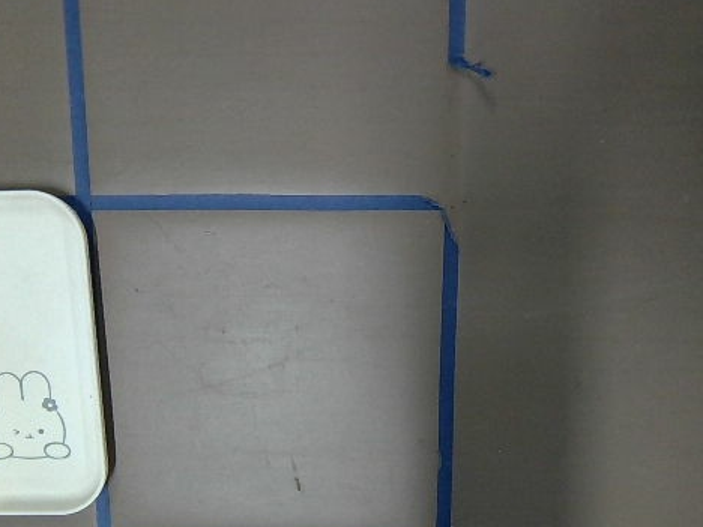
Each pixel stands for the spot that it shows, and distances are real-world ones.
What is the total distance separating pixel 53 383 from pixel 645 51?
1.450 feet

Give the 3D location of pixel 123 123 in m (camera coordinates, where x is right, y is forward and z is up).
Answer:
(-0.145, 0.452, 0.089)

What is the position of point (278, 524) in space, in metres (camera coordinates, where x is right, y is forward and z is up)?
(-0.051, 0.484, -0.185)

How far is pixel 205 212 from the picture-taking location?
0.457 m

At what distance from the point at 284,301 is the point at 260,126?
113mm

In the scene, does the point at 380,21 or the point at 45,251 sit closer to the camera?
the point at 380,21

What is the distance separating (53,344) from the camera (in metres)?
0.474

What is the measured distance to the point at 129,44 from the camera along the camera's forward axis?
0.445 metres

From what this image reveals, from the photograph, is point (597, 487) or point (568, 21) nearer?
point (568, 21)

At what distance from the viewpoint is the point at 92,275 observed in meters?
0.468

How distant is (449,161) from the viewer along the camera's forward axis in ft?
1.453

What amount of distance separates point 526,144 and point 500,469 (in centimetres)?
21.8

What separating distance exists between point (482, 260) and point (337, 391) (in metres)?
0.131

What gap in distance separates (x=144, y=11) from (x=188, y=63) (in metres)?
0.040

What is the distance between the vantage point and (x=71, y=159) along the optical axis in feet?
1.498

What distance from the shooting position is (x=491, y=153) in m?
0.441

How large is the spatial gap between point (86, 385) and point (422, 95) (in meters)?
0.296

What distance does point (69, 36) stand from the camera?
44.6 cm

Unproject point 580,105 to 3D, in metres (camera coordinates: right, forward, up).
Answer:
(0.143, 0.434, 0.098)

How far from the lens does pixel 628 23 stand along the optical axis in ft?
1.397
